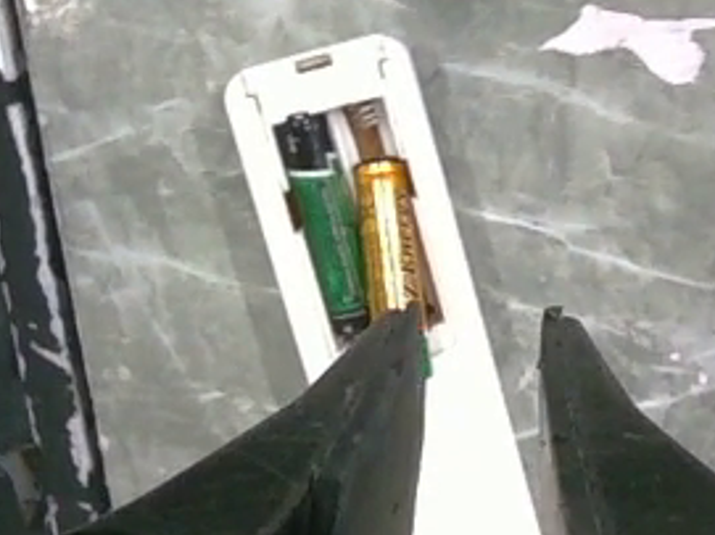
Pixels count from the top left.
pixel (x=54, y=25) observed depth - 232 mm
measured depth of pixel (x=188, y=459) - 249 mm
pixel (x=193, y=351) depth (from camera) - 244 mm
